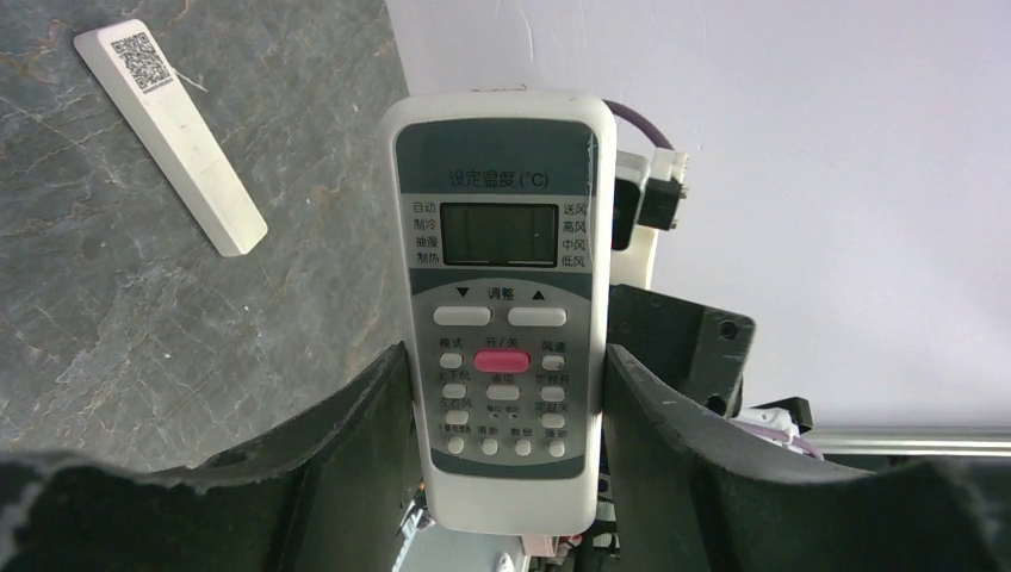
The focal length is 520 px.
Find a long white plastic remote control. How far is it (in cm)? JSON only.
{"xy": [500, 155], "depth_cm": 11.0}
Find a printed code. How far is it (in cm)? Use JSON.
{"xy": [135, 48], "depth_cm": 29.1}
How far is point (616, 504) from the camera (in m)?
0.119
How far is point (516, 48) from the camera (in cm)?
66.4
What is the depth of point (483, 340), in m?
0.129
